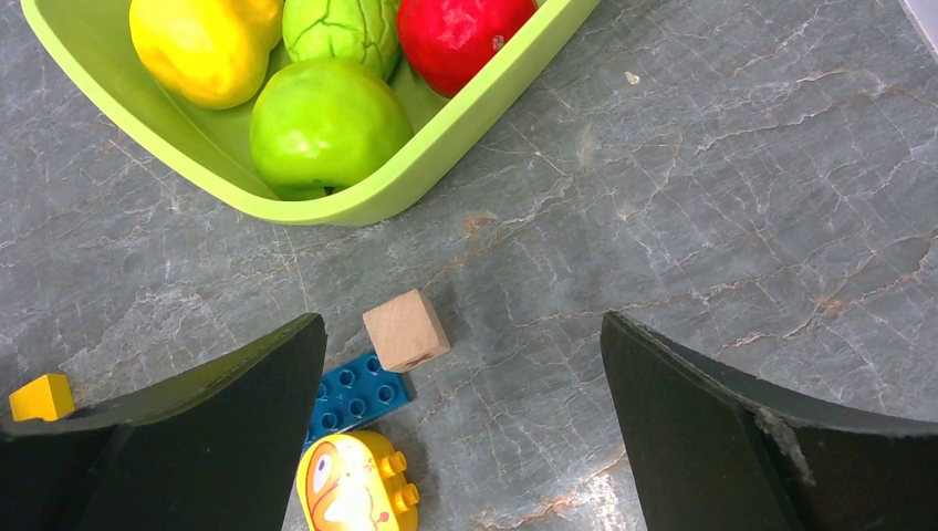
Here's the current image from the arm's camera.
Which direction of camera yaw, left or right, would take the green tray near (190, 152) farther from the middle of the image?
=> right
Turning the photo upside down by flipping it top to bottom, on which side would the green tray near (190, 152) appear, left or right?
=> left
